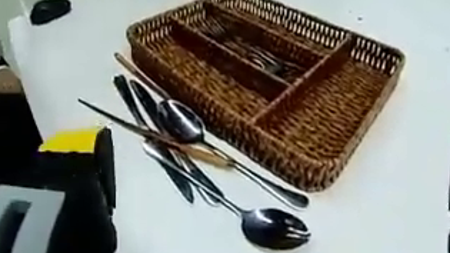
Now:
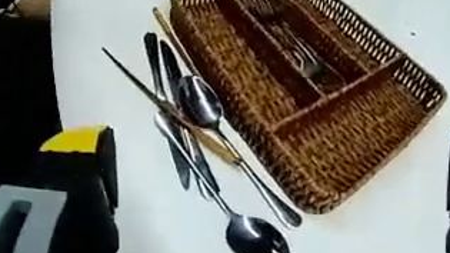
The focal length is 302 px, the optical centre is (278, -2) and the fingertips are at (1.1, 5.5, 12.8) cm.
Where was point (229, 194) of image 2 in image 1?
[233, 194]
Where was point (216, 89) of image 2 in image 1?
[191, 106]
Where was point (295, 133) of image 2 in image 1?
[275, 126]
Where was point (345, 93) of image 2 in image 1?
[308, 78]
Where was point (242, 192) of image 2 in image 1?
[243, 190]
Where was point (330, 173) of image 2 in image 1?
[319, 151]
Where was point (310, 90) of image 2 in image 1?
[277, 84]
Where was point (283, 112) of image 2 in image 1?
[258, 109]
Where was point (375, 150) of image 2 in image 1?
[354, 122]
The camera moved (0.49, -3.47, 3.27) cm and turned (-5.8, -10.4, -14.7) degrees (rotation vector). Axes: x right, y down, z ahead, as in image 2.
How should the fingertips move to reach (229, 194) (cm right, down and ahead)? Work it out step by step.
In image 1: (233, 194)
Lens distortion: too large to triangulate
Estimated depth ≈ 25.4 cm
Right of the camera ≈ -4.9 cm
Down from the camera ≈ 19.8 cm
From the fingertips = (right, down, depth) - fingertips = (-4.9, 19.8, 25.4) - (1.1, 5.5, 12.8) = (-6.0, 14.3, 12.6) cm
Between the fingers? no
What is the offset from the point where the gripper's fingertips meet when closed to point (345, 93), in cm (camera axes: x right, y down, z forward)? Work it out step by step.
In image 1: (308, 78)
Lens distortion: too large to triangulate
Estimated depth ≈ 37.0 cm
Right of the camera ≈ 8.6 cm
Down from the camera ≈ 12.3 cm
From the fingertips = (right, down, depth) - fingertips = (8.6, 12.3, 37.0) - (1.1, 5.5, 12.8) = (7.5, 6.8, 24.2) cm
Between the fingers? no
